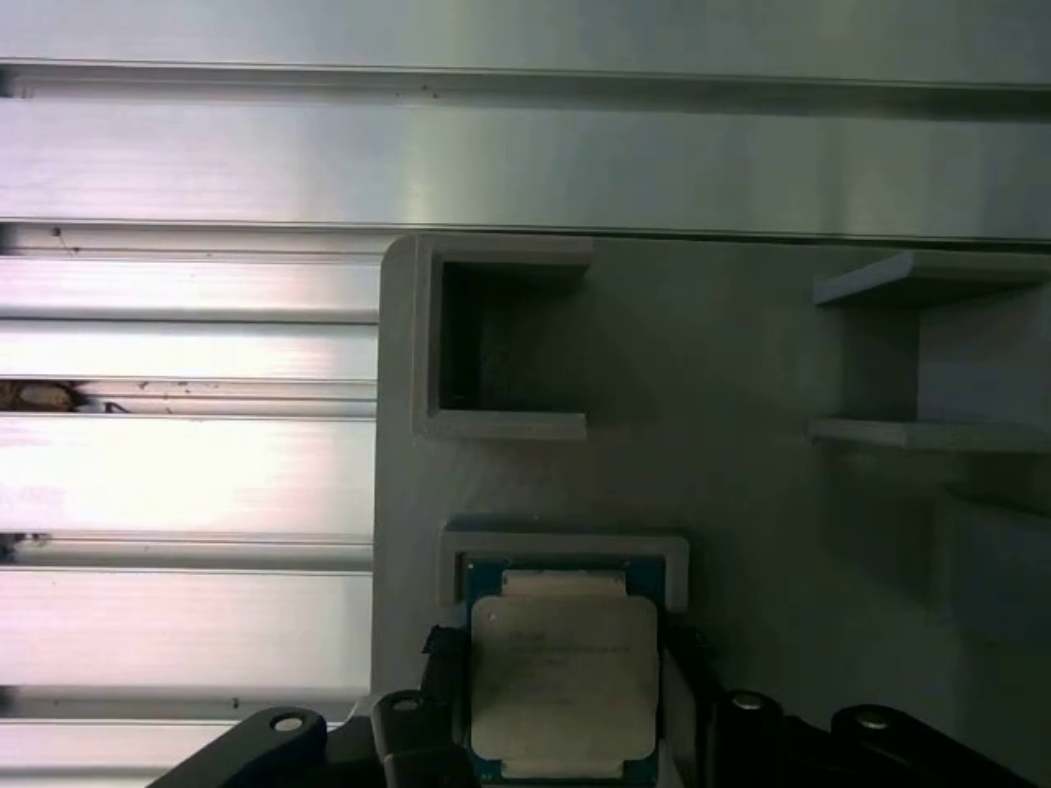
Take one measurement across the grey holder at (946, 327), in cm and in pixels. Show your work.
True size: about 3.8 cm
Edge pixels: (930, 448), (934, 251)
Size in the image = sqrt((934 - 930)^2 + (448 - 251)^2) = 197 px
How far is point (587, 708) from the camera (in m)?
0.142
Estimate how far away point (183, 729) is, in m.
0.168
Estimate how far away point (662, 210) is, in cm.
16.5
